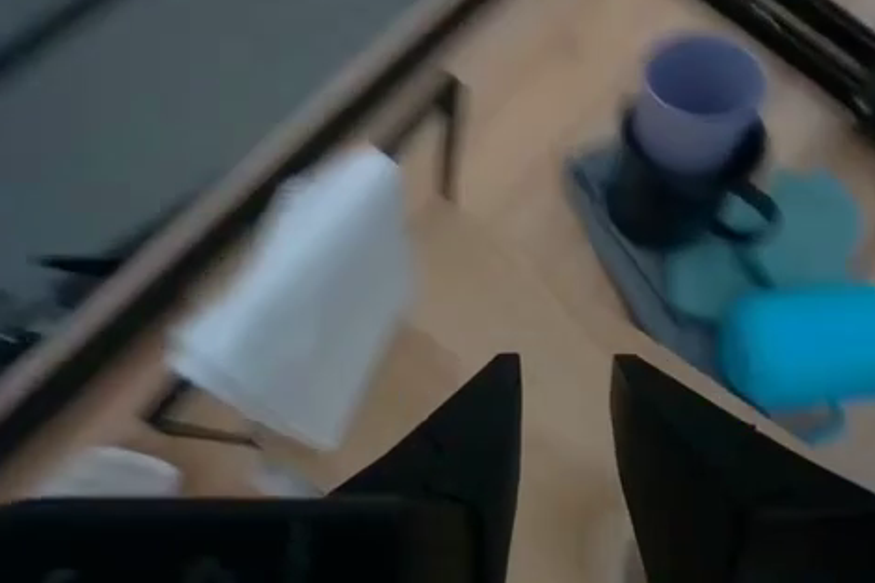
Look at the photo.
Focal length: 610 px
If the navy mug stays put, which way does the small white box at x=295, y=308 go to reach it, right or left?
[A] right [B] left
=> A
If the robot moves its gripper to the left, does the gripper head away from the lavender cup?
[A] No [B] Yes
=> B
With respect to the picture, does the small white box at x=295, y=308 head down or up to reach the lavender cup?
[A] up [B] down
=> A
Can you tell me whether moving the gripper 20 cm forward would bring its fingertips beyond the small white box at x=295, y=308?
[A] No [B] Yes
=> B
